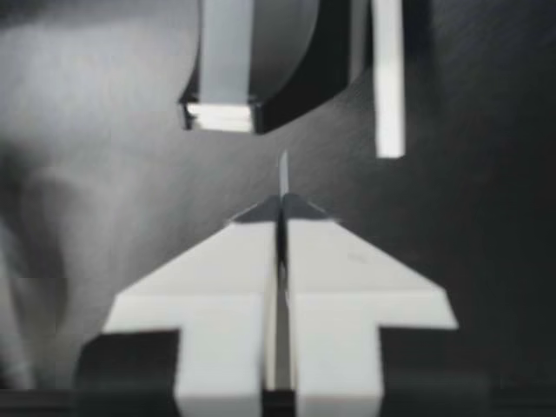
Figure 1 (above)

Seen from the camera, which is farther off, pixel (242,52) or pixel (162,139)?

pixel (162,139)

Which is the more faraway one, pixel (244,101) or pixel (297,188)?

pixel (297,188)

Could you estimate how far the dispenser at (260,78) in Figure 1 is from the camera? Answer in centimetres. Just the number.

16.9

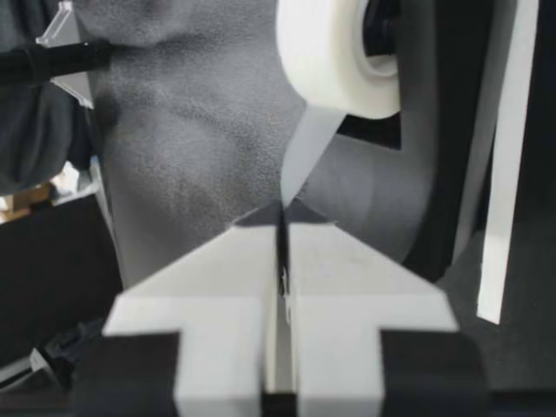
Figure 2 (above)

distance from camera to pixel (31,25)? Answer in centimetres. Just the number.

63.5

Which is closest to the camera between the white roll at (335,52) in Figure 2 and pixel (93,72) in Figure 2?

white roll at (335,52) in Figure 2

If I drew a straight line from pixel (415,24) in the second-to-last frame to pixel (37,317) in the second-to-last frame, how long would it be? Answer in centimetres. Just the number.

35.5

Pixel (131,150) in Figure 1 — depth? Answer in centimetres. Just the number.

30.0

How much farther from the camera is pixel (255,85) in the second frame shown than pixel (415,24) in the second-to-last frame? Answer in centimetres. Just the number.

7.0

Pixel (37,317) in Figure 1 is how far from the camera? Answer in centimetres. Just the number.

42.1

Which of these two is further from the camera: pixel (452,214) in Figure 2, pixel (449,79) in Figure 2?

pixel (452,214) in Figure 2

